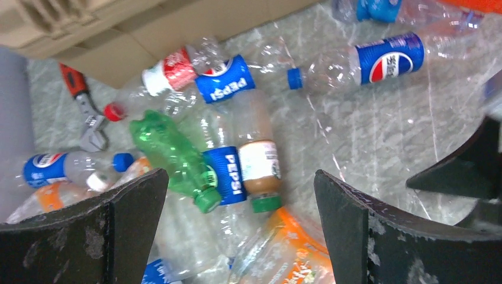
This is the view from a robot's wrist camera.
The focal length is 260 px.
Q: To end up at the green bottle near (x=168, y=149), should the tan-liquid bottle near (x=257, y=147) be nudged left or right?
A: left
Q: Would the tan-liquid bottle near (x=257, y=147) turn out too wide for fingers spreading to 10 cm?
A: no
